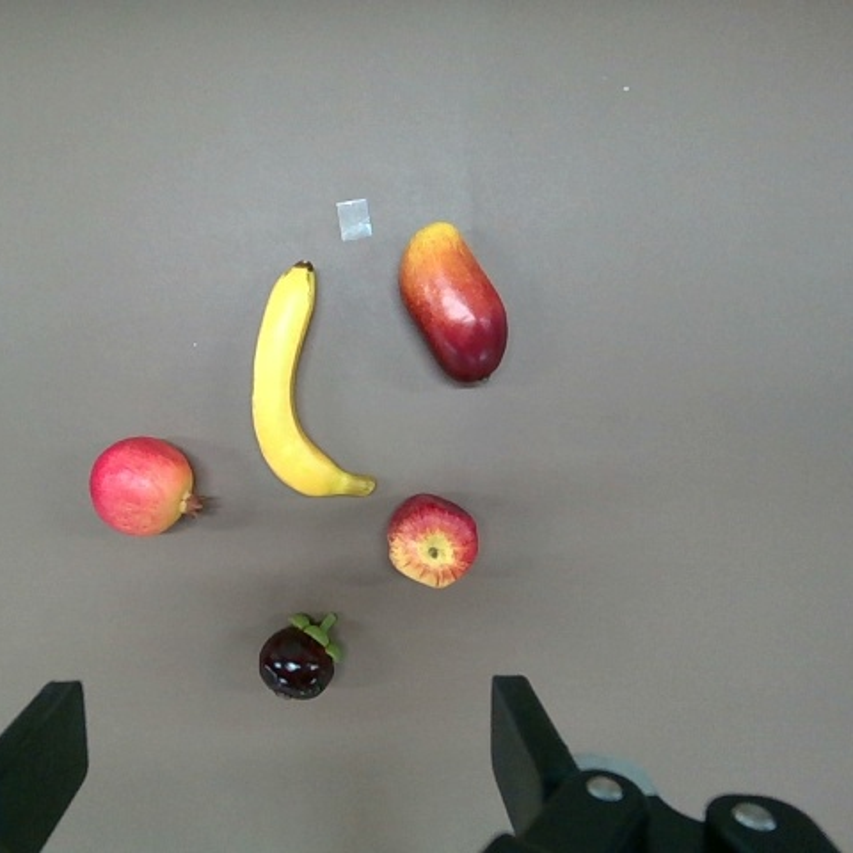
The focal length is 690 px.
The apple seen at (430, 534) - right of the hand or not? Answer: Yes.
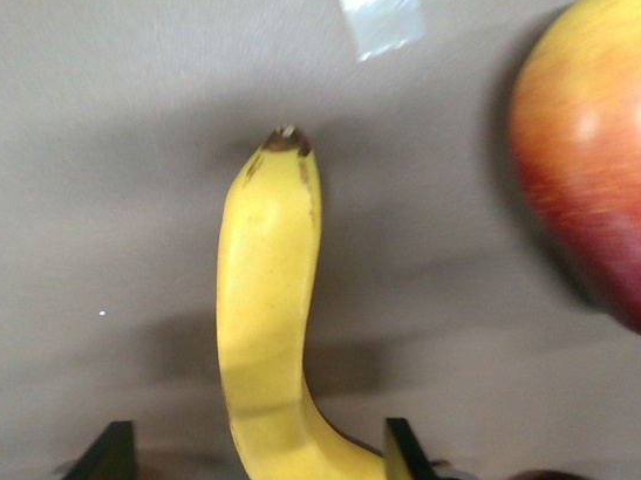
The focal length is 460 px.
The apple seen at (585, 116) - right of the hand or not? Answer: Yes.
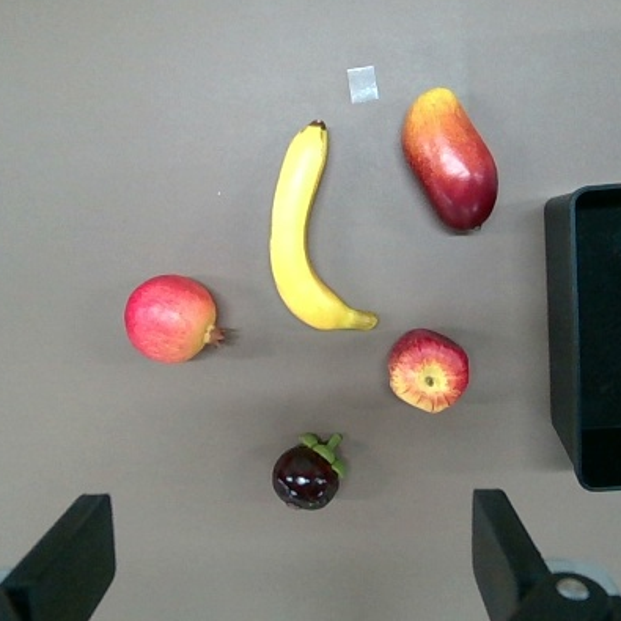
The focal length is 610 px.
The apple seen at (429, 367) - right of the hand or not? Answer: Yes.
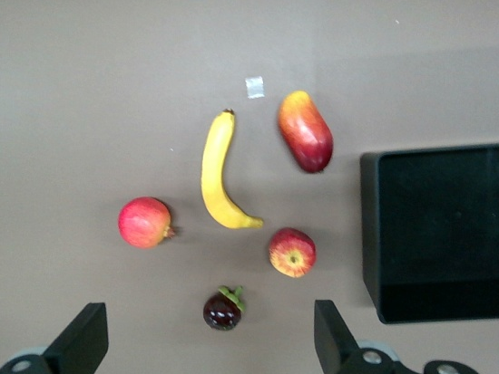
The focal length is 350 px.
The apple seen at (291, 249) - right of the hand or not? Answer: Yes.
